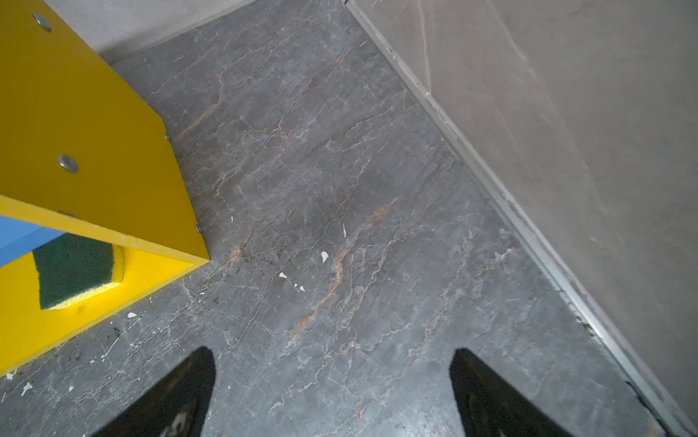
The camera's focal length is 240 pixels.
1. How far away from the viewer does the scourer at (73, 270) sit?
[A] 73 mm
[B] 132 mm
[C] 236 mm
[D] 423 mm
C
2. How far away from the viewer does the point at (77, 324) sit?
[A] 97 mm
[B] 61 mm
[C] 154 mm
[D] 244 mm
D
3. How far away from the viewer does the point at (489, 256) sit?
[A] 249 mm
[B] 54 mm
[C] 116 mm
A
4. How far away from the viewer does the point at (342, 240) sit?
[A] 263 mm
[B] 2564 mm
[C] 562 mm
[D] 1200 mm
A
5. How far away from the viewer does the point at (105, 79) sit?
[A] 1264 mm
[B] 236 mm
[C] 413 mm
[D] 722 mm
B
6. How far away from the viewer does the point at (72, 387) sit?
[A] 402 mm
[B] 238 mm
B
